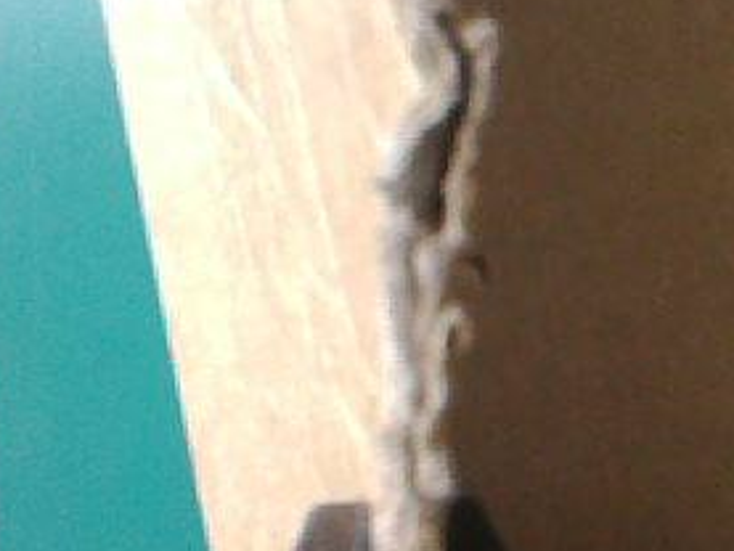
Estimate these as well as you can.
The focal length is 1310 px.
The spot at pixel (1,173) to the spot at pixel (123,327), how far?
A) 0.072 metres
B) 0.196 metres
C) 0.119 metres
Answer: C
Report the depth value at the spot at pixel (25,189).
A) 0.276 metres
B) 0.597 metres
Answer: B
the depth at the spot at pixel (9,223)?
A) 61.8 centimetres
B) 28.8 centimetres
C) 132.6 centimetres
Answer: A
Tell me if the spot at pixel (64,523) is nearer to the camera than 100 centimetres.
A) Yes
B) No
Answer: A
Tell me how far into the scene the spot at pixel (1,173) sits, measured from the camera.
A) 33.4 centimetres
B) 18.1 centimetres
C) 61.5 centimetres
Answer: C
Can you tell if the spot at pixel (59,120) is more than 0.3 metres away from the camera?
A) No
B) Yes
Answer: B
